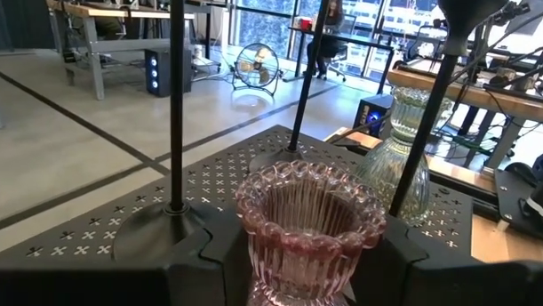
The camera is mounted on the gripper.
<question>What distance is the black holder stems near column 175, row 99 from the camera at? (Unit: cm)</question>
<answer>13.6</answer>
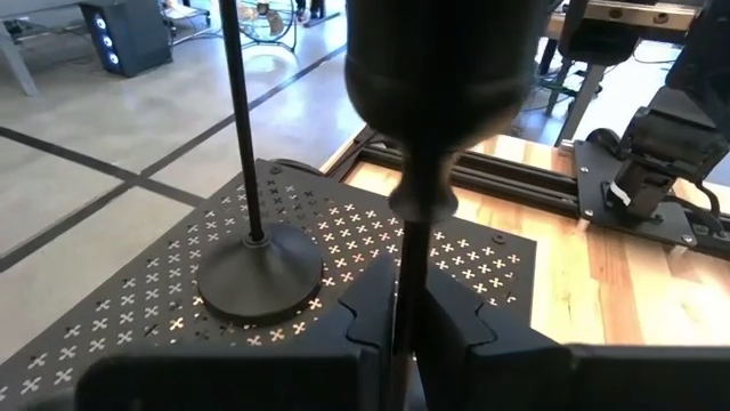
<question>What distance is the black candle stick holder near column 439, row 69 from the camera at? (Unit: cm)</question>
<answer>5.7</answer>
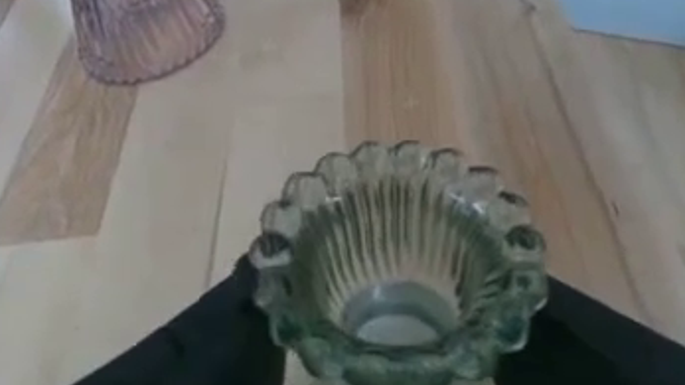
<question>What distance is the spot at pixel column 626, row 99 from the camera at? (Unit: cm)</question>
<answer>21.3</answer>
